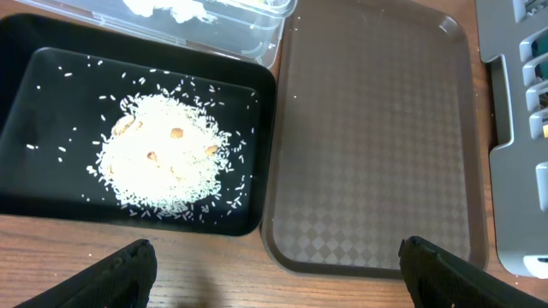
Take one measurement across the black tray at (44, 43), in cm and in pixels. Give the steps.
Physical size ≈ 19.1 cm
Edges: (121, 224), (140, 39)
Size in pixels = √((140 - 121)² + (224 - 39)²) = 186 px
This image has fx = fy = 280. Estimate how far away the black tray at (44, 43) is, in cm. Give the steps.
Distance = focal length × physical size / size in pixels = 280 × 19.1 / 186 = 28.8 cm
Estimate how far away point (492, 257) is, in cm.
37.3
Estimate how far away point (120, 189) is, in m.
0.280
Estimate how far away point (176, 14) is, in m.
0.314
